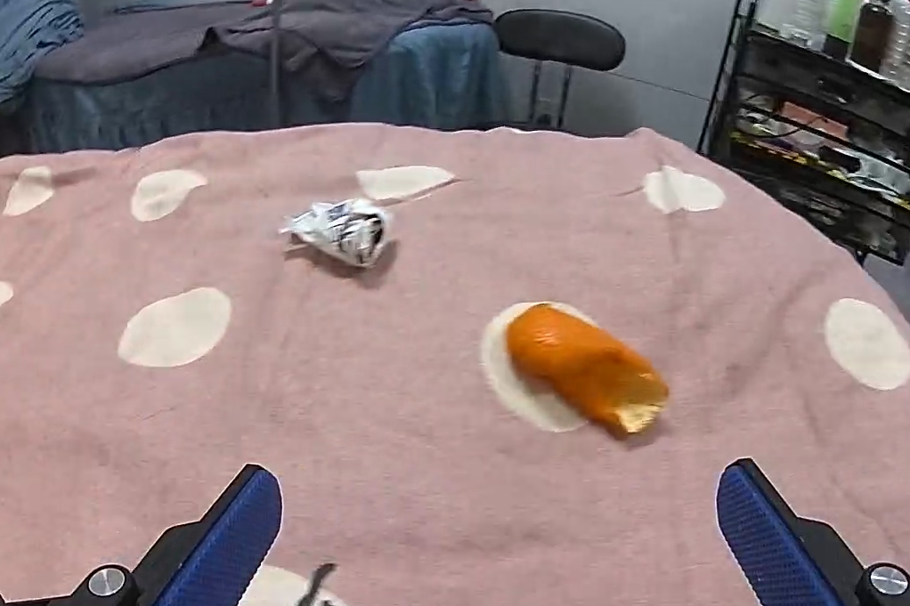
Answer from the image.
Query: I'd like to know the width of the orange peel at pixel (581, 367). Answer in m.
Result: approximately 0.039 m
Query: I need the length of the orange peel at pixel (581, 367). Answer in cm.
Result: approximately 8.4 cm
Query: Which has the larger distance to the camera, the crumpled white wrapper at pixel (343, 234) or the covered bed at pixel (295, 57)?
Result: the covered bed
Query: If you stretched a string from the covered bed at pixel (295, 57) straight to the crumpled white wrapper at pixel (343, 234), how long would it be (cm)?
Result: approximately 66.8 cm
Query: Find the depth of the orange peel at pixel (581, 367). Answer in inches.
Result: approximately 9.6 in
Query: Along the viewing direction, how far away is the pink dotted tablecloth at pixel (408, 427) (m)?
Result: approximately 0.218 m
